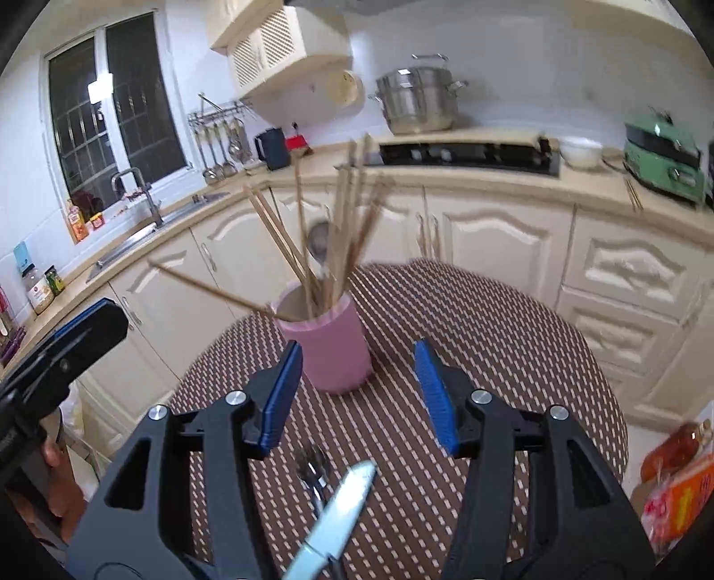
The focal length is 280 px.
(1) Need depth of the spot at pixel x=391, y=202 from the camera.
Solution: It's about 802 millimeters away.
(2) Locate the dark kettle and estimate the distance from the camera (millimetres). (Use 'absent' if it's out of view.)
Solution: x=272, y=147, 1291 millimeters
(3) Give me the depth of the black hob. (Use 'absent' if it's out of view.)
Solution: Roughly 745 millimeters from the viewpoint.
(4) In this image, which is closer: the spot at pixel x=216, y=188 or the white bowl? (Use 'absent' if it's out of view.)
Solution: The white bowl is closer to the camera.
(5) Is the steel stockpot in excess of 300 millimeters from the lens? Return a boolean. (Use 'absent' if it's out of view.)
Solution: true
